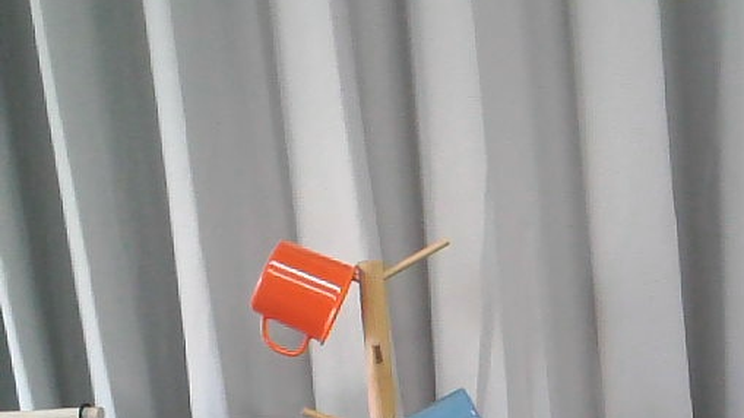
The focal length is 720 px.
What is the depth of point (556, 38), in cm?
71.4
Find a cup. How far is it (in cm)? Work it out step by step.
Location: (303, 285)
Edge pixels: (256, 285), (335, 316)
Size in pixels = sqrt((335 - 256)^2 + (316 - 285)^2) = 85 px
Physical size ≈ 6.9 cm
Distance from the camera = focal length * physical size / size in pixels = 720 * 6.9 / 85 = 58.4 cm
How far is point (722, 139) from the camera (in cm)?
72.0
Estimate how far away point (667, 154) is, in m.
0.716
